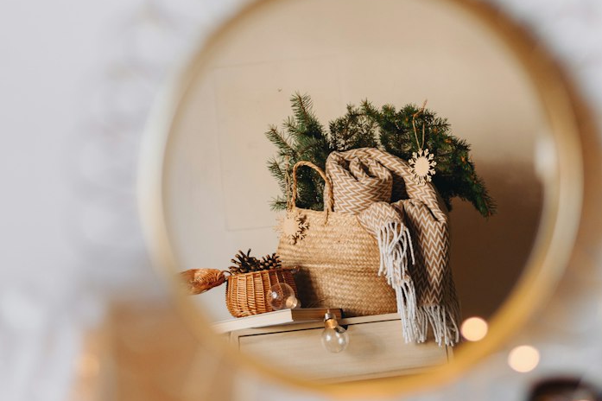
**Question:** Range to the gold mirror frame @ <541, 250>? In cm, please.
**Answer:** Somewhere near 103.4 centimetres.

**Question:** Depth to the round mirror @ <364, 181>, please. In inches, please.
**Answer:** Looks like 39.2 inches.

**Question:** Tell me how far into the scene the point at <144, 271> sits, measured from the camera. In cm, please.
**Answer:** Its depth is about 102.7 centimetres.

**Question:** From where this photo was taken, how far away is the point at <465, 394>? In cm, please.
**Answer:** It's 107.4 centimetres away.

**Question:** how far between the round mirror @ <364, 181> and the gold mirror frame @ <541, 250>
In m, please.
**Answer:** Looks like 0.154 metres.

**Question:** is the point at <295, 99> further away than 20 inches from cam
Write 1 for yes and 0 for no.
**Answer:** 1

